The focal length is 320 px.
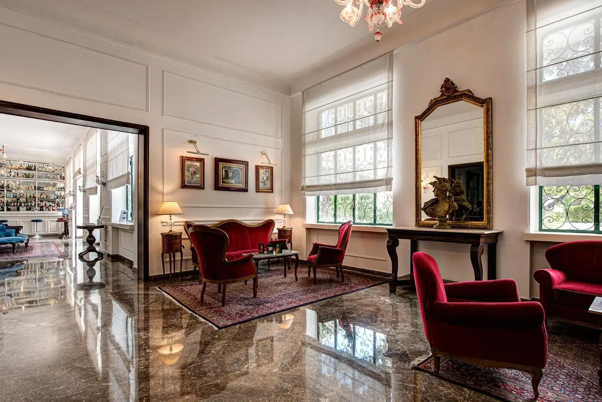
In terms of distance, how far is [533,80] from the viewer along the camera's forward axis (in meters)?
3.92

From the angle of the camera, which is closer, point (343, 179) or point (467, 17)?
point (467, 17)

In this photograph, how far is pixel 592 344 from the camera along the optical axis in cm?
286

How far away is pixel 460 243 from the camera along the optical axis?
4359 millimetres

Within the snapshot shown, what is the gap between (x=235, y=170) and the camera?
6.61m

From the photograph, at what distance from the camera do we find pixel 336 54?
238 inches

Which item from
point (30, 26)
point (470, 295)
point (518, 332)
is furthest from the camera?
point (30, 26)

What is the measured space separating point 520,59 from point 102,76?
19.5ft

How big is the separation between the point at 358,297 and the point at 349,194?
2.33 meters

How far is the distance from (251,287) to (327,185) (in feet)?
8.74

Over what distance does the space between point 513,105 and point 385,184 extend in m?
2.11

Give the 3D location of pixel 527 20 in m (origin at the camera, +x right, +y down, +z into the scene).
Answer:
(2.79, -2.23, 3.99)

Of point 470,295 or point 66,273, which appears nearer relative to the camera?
point 470,295

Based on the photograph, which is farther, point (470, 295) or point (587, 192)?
point (587, 192)

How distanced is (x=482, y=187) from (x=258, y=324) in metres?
3.40

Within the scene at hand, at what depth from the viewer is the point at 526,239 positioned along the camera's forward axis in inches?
153

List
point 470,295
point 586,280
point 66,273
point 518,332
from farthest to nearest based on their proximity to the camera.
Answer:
point 66,273
point 586,280
point 470,295
point 518,332

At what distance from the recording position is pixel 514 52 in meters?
4.11

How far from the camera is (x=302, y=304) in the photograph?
405 cm

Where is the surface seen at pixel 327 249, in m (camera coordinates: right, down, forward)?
(0.43, 0.78, 5.17)

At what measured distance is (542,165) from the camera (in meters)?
3.84

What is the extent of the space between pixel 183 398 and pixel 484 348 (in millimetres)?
1970

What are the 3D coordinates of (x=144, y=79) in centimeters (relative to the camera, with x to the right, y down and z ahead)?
(-266, -207, 547)
